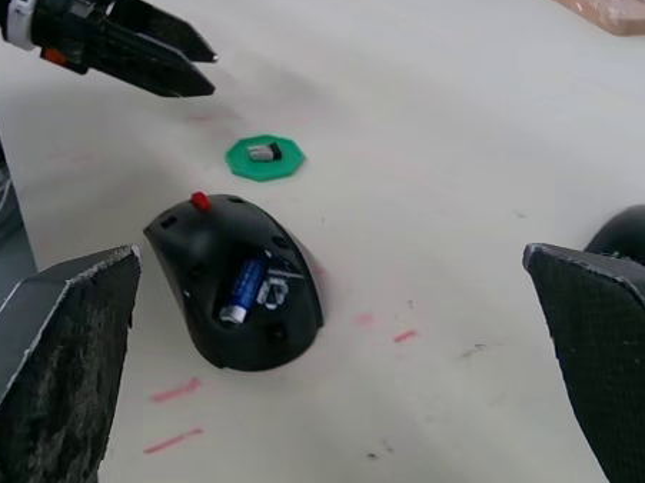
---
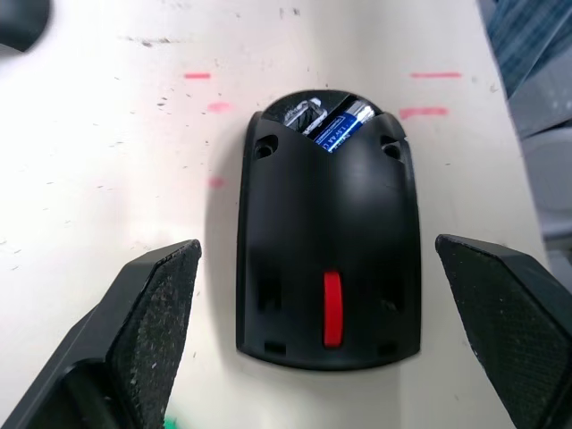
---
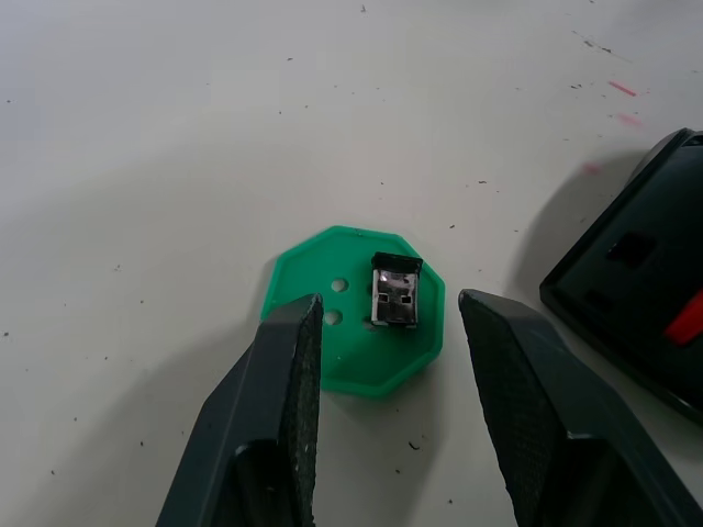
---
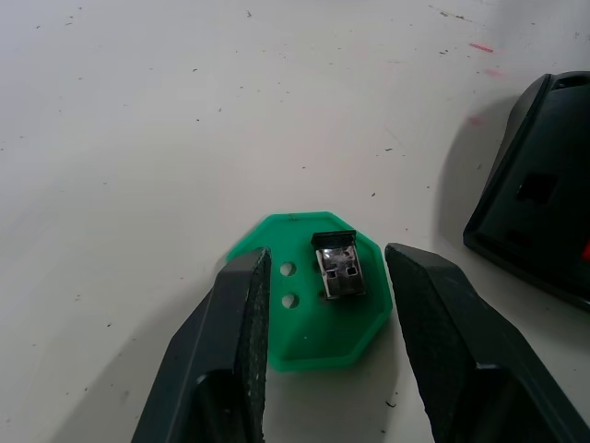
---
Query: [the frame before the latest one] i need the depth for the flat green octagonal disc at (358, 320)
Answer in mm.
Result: 113 mm.
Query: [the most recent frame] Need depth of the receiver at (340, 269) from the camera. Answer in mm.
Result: 104 mm from the camera.
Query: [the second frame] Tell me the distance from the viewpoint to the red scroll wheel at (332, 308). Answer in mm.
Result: 97 mm.
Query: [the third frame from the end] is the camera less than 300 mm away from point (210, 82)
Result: Yes
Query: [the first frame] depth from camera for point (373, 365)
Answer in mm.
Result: Approximately 230 mm.
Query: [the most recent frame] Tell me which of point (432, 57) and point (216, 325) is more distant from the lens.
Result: Probably point (432, 57).
